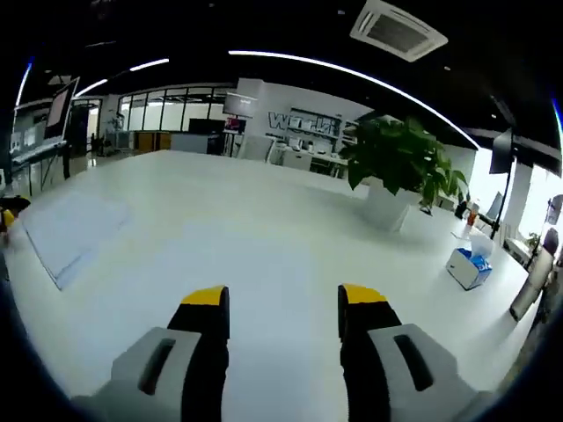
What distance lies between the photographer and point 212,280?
0.683 ft

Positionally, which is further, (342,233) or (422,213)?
(422,213)

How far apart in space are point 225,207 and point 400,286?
1.292 feet

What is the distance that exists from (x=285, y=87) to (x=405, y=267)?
215.88 inches

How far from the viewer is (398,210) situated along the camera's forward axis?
42.4 centimetres

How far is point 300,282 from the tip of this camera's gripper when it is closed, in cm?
11.8

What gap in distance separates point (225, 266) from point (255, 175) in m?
0.573

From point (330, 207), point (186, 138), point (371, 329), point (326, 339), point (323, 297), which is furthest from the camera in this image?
point (186, 138)

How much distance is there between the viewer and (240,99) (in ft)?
8.789

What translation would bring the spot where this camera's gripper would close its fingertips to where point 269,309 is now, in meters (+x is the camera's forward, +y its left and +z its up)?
(0.056, 0.025, -0.057)

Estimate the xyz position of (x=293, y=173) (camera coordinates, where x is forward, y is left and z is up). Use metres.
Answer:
(0.959, -0.059, 0.182)

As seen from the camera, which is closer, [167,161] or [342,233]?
[342,233]

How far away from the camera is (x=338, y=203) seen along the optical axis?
61.2cm

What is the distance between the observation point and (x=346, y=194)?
76.0 cm

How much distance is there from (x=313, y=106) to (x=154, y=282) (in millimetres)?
5441

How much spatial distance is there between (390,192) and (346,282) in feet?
0.940

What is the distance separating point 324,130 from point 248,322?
5.356 m

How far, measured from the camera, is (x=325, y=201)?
1.964 ft

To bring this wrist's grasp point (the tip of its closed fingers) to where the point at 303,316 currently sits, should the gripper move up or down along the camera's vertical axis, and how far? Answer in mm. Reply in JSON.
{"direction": "down", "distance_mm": 66}

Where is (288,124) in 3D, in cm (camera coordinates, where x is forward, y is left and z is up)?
(480.3, -16.5, 234.1)

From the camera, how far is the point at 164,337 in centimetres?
4.9

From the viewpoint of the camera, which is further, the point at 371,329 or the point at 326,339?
the point at 326,339

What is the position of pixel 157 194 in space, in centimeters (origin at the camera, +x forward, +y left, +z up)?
(40.1, 32.0, 3.5)

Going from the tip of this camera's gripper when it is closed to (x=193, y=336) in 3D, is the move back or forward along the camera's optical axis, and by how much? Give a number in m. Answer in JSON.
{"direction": "back", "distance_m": 0.073}

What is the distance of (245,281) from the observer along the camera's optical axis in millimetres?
219

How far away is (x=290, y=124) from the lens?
467.4cm

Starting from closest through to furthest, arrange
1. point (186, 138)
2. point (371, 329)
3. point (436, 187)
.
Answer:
point (371, 329) < point (436, 187) < point (186, 138)
